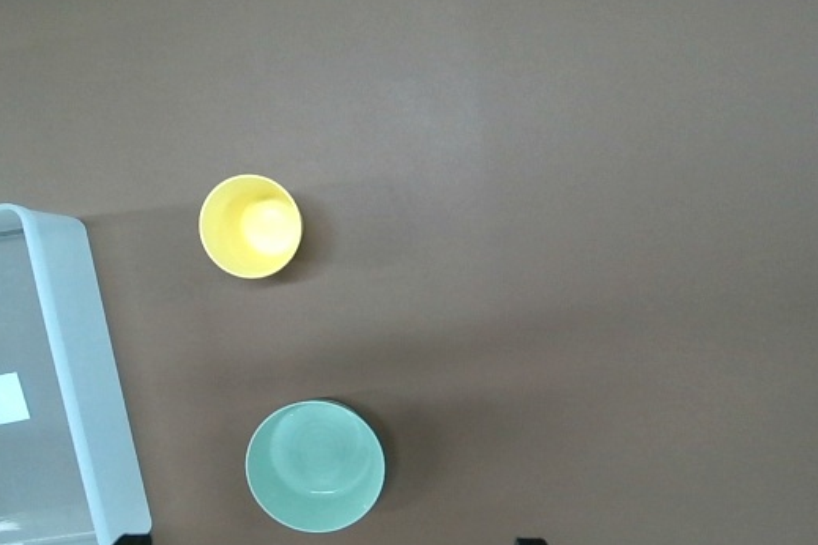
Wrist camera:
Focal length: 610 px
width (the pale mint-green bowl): 12.2 cm
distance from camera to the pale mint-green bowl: 57.0 cm
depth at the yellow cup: 53.2 cm
